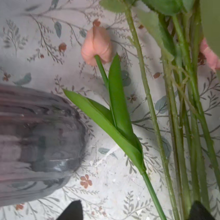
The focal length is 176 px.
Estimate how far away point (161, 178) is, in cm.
18.4
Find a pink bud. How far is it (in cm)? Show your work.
Pixel: (96, 44)
Edge pixels: (80, 51), (110, 40)
Apparent size = sqrt((110 - 80)^2 + (51 - 40)^2) = 32 px
Actual size: about 3.3 cm
Depth = focal length * actual size / apparent size = 176 * 3.3 / 32 = 18.1 cm
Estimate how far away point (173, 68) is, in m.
0.157
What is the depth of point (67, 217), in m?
0.077
